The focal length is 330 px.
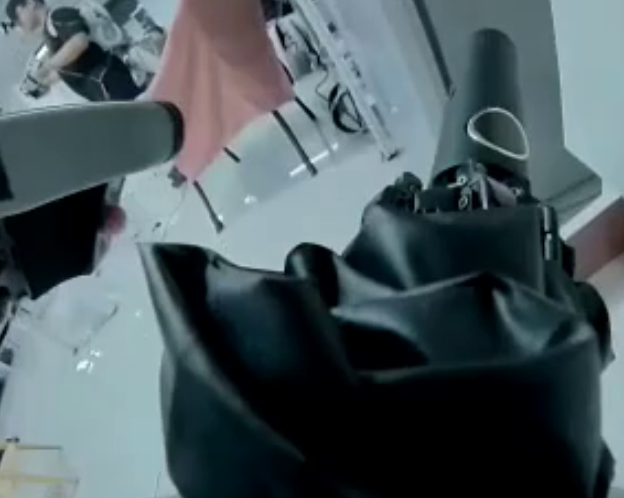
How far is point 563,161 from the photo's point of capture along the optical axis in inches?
23.02

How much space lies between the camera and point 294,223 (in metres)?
1.23

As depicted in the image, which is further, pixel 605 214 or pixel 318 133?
pixel 318 133

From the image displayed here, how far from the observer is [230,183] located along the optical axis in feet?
5.94

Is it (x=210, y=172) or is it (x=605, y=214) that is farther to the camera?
(x=210, y=172)

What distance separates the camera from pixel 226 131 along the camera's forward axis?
1.28m

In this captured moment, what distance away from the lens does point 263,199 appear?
1.49 metres

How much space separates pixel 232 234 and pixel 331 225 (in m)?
0.53

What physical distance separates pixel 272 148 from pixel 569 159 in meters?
1.47

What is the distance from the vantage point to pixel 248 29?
111.6cm

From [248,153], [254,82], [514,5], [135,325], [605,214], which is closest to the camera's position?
[605,214]

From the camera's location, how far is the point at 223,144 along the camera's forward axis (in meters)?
1.31

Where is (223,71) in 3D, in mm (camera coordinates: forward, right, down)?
(1133, -317, -599)

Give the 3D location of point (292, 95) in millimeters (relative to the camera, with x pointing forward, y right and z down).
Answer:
(1310, -95, -596)

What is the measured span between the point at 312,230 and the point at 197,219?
85.8 cm

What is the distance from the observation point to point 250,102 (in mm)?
1225

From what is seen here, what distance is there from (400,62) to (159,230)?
1738 millimetres
